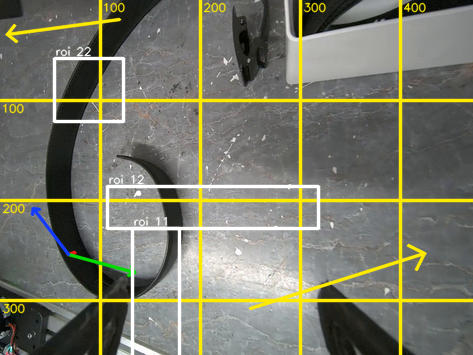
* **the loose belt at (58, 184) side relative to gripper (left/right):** Left.
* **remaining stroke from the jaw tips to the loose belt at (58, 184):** 21 cm.
